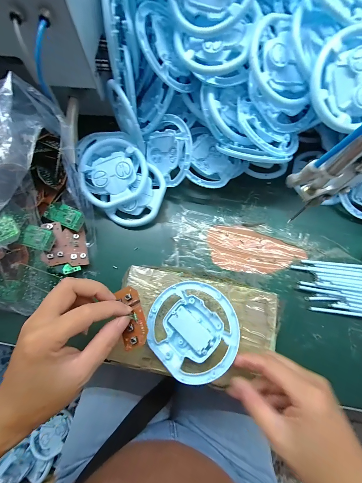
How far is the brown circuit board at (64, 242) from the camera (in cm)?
29.2
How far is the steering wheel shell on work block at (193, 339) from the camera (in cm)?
24.4
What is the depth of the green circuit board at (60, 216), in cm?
30.4
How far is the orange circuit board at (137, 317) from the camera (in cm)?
21.0
